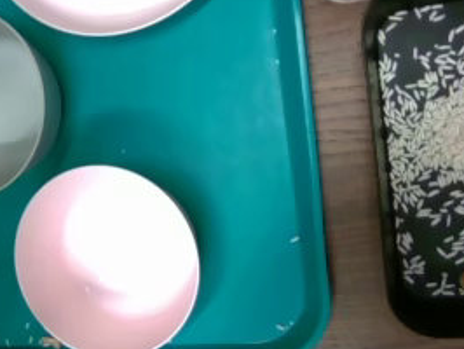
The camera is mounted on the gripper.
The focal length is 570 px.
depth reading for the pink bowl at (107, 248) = 38.7 cm
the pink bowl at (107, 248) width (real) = 12.0 cm
